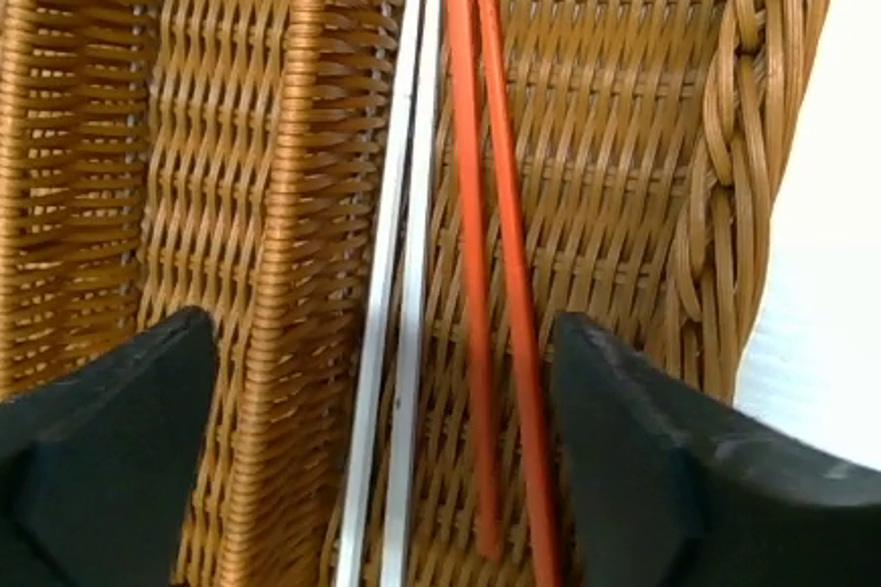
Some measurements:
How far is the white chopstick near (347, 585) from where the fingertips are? 139 millimetres.
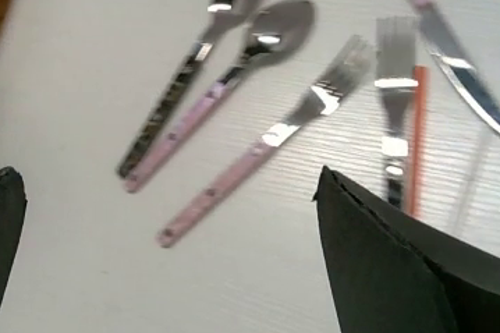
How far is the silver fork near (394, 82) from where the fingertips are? 290 millimetres.
